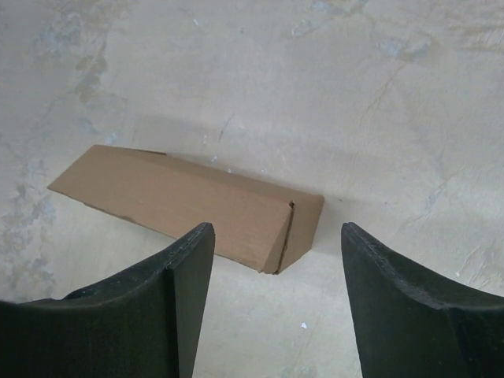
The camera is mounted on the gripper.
| the cardboard located at column 159, row 190 left or right of hand | Left. |
| the cardboard located at column 159, row 190 camera range | 10 inches. |
